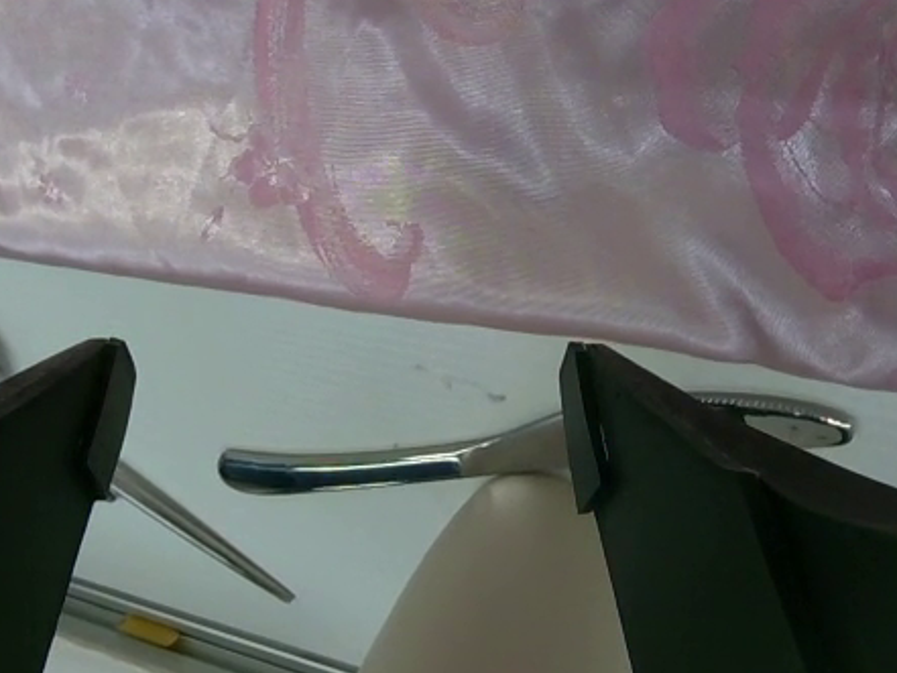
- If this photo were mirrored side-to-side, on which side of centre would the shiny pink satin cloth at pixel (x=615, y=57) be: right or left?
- left
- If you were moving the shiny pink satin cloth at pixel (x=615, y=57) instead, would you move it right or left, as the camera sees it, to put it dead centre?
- left
